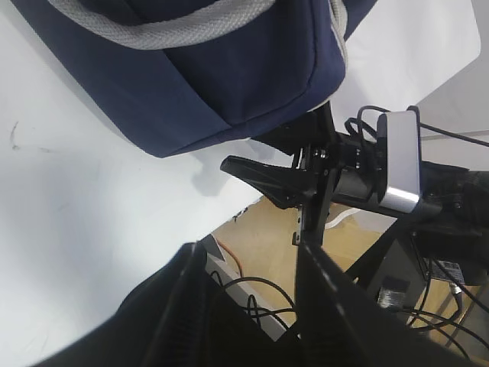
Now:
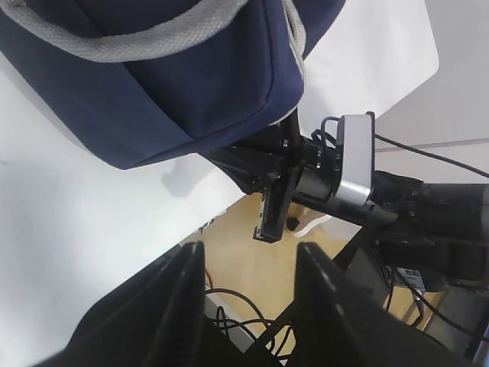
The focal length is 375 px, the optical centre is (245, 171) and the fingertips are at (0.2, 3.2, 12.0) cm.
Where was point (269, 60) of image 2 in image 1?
[312, 42]
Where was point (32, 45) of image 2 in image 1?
[75, 34]
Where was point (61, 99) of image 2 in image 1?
[102, 88]
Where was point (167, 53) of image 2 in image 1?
[208, 38]
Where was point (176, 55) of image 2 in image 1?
[217, 41]
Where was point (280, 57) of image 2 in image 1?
[322, 39]
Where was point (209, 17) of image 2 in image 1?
[251, 0]
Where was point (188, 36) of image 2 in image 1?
[229, 20]
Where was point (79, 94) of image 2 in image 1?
[119, 83]
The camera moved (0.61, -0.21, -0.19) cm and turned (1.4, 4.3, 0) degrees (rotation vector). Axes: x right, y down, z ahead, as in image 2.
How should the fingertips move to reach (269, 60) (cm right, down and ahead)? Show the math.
Same point in image 1: (312, 42)
Lens distortion: small
Corrected for the turn = (312, 42) rotated by (-1.4, -4.3, 0) degrees = (283, 53)
Shift in x = 283 − 269 = 14 px
Pixels from centre = 283 − 245 = 38 px
Depth = (focal length × move right − pixels from centre × move ahead) / shift = (375 × 0.61 − 38 × (-0.19)) / 14 = (228.75 − (-7.22)) / 14 = 235.97 / 14 = 16.9 cm
Right of the camera = (x − centre x) × depth / focal length = (269 − 245) × 16.9 / 375 = 1.1 cm
Down from the camera = (y − centre y) × depth / focal length = (60 − 171) × 16.9 / 375 = -5.0 cm
Offset = (right, down, depth) − fingertips = (1.1, -5.0, 16.9) − (0.2, 3.2, 12.0) = (0.9, -8.2, 4.9) cm
Between the fingers? no
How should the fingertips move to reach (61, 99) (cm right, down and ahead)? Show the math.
Same point in image 1: (102, 88)
Lens distortion: small
Corrected for the turn = (102, 88) rotated by (-1.4, -4.3, 0) degrees = (70, 95)
Shift in x = 70 − 61 = 9 px, too small to triangulate
Depth ≈ 25.3 cm
Right of the camera = (x − centre x) × depth / focal length = (61 − 245) × 25.3 / 375 = -12.4 cm
Down from the camera = (y − centre y) × depth / focal length = (99 − 171) × 25.3 / 375 = -4.9 cm
Offset = (right, down, depth) − fingertips = (-12.4, -4.9, 25.3) − (0.2, 3.2, 12.0) = (-12.6, -8.1, 13.3) cm
Between the fingers? no
